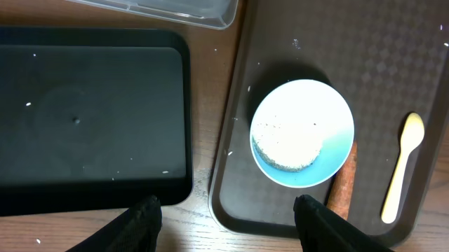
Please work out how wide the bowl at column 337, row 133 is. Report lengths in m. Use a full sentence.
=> The span of the bowl at column 337, row 133 from edge to edge is 0.117m.
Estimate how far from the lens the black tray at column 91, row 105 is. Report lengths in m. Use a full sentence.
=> From where the picture was taken, the black tray at column 91, row 105 is about 0.262m away.
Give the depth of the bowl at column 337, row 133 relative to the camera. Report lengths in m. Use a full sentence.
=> The bowl at column 337, row 133 is at a depth of 0.271m.
